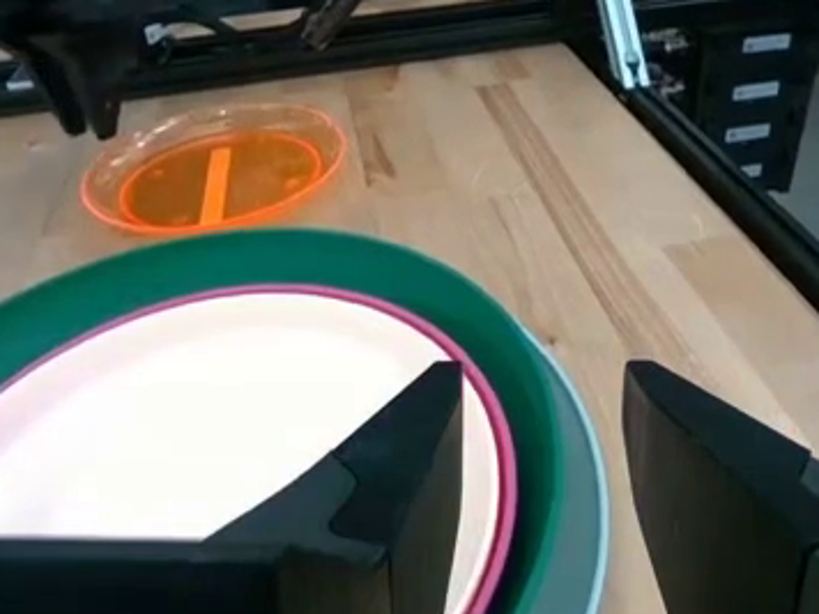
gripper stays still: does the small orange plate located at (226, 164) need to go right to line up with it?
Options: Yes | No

Yes

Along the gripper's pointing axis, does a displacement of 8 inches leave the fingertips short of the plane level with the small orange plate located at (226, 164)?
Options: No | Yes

Yes

